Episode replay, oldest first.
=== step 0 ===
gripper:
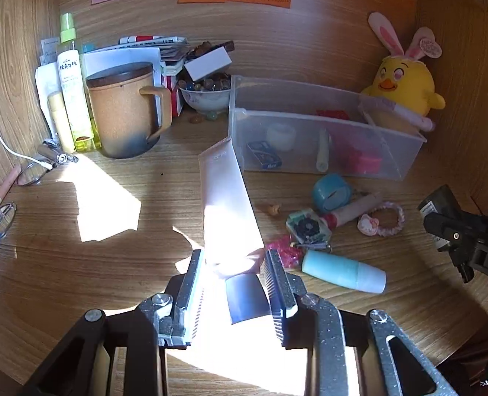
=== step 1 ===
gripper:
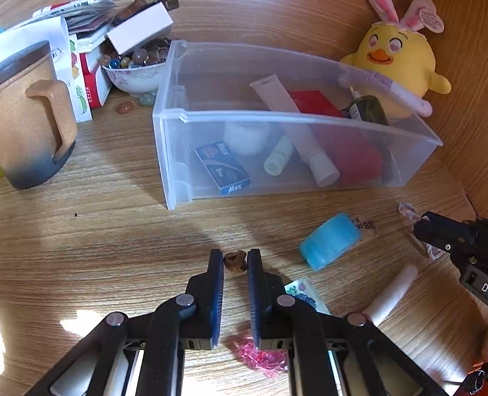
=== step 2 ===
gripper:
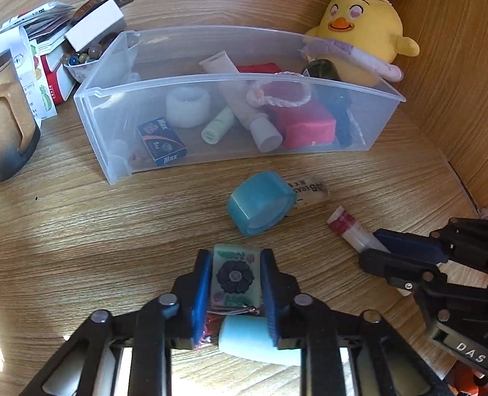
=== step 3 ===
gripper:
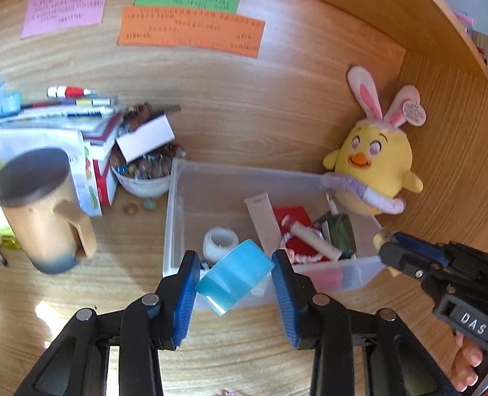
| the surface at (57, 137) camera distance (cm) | 17 |
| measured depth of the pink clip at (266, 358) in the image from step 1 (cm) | 10 |
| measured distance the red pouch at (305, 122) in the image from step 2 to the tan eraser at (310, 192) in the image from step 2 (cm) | 5 |
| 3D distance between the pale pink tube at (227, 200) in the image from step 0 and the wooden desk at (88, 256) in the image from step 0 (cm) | 14 |
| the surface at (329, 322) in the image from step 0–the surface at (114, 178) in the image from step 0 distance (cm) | 26 |
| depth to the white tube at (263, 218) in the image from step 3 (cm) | 29 |
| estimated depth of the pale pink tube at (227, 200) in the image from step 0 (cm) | 15 |
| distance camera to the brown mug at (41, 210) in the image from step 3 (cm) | 14 |
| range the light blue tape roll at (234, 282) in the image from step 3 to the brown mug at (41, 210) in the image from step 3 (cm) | 17 |
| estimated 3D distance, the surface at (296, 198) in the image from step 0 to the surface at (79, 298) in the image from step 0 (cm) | 23 |
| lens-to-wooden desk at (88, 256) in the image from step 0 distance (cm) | 16 |
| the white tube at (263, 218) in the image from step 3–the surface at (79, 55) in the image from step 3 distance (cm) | 36 |
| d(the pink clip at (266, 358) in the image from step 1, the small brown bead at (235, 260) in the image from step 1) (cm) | 6 |
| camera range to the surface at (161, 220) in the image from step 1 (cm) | 15 |
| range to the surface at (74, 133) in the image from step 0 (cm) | 26 |
